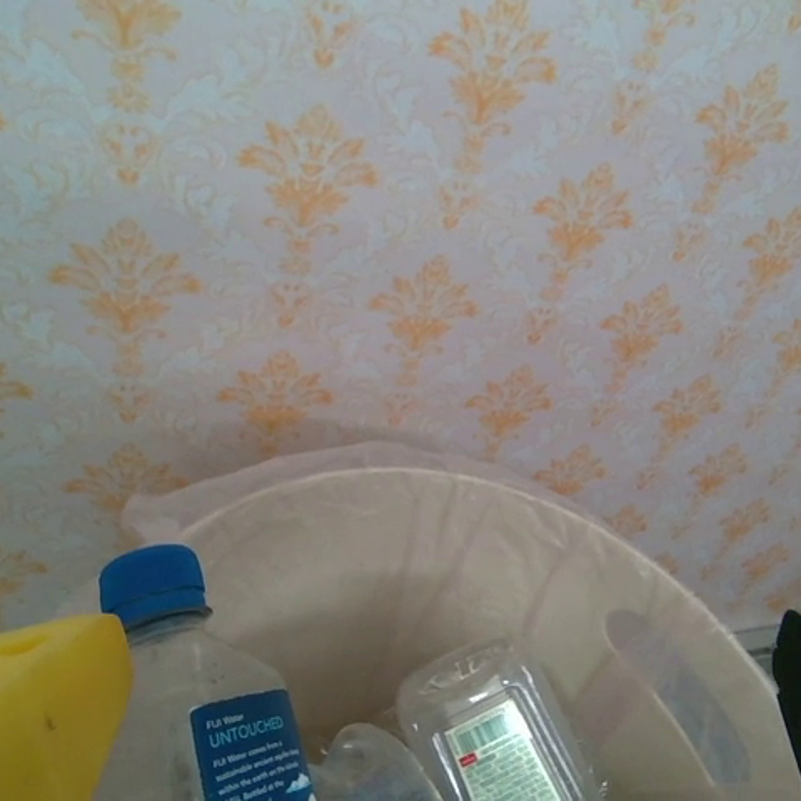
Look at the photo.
If the picture loses rows of pixels from its top, does the blue cap @ x=152, y=583 outlast the blue-labelled bottle @ x=207, y=733?
No
If this photo were flipped horizontally, would the blue-labelled bottle @ x=207, y=733 appear on the left or right side of the gripper?
Right
To set a cup down right next to the blue cap @ x=152, y=583, which side of the image should it go on, right or left?
Left
Would shifting the gripper to the right, as the camera sees it, shrink its sideways misalignment with the blue cap @ x=152, y=583?
No
